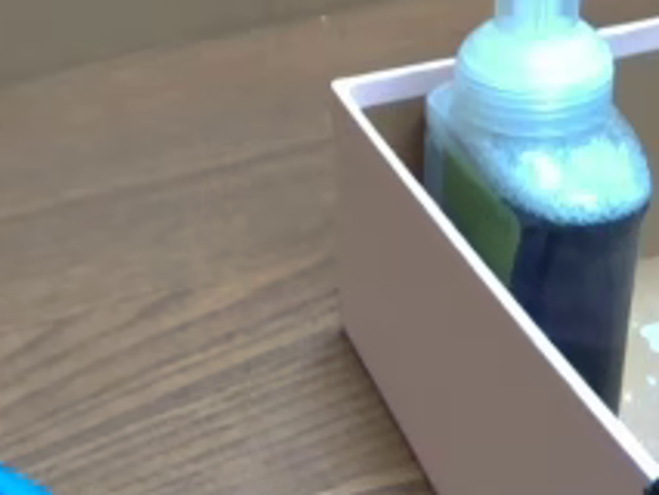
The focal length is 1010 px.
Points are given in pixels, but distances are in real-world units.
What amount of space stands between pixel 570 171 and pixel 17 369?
215 millimetres

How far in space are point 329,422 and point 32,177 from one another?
22.5 centimetres

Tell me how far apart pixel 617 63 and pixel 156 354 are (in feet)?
0.639

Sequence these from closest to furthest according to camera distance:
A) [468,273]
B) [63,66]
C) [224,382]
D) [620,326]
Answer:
[468,273] < [620,326] < [224,382] < [63,66]

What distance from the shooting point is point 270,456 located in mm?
338

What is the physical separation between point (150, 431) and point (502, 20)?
0.585 ft

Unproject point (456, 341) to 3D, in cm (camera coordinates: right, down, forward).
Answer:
(3.2, 2.4, 27.7)

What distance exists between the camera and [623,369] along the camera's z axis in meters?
0.335

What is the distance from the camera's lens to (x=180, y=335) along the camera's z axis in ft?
1.277

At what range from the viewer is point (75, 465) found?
336 millimetres

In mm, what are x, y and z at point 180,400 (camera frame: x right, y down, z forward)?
(-54, 54, 360)

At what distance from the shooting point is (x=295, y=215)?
457 mm

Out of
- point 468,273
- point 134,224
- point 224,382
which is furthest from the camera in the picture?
point 134,224

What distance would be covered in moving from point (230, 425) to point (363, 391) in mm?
48

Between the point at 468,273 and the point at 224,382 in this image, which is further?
the point at 224,382

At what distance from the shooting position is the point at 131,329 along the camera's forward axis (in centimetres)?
39.3

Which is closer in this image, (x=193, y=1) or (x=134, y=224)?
(x=134, y=224)

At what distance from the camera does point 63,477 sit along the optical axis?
0.330 meters

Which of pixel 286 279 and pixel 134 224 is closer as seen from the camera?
pixel 286 279

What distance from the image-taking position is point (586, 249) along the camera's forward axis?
28.9 centimetres

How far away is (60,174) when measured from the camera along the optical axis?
0.494 m

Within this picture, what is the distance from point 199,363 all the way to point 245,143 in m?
0.168

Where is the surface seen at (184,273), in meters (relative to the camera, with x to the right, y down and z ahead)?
(-0.062, 0.011, 0.421)
